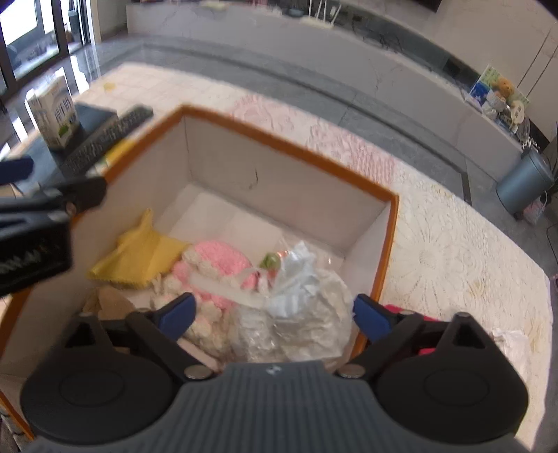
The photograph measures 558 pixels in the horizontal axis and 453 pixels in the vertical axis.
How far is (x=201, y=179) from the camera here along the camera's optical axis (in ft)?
0.977

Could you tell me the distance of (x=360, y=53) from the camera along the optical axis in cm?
114.9

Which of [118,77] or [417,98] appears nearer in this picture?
[118,77]

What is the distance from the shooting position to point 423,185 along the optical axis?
1.301 ft

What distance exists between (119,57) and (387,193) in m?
2.039

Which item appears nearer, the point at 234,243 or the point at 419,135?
the point at 234,243

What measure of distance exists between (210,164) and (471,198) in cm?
135.4

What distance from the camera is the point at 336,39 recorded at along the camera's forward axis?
114.2 cm

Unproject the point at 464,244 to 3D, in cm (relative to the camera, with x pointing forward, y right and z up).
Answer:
(35.0, 31.0, -1.7)

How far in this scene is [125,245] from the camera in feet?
0.700

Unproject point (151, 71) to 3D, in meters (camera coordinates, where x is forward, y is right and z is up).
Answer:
(0.454, -0.280, 0.366)

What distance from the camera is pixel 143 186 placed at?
0.738 feet

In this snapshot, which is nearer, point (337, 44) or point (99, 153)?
point (99, 153)

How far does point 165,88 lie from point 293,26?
1.234m

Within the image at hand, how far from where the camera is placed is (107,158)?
31.4 cm

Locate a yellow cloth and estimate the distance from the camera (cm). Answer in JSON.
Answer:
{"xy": [140, 258], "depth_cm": 22.7}

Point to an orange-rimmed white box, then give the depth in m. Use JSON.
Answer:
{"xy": [273, 180], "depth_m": 0.251}

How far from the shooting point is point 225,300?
22.6 centimetres

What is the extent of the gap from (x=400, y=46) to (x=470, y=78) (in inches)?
19.81
